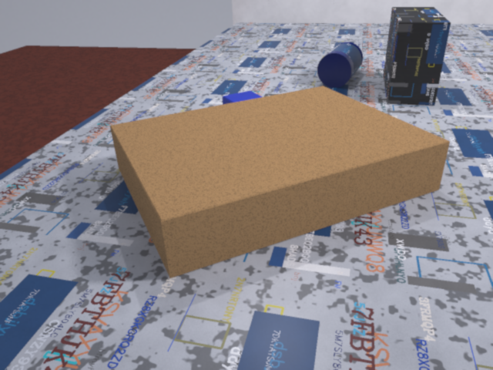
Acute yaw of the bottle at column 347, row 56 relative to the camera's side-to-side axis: 65 deg
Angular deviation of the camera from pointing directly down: 60 deg
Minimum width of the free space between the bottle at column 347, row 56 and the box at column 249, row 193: 14.9 centimeters
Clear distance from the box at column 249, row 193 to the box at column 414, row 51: 12.0 centimeters
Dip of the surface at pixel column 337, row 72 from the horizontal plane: 90 deg
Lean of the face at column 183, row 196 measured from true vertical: 90 deg
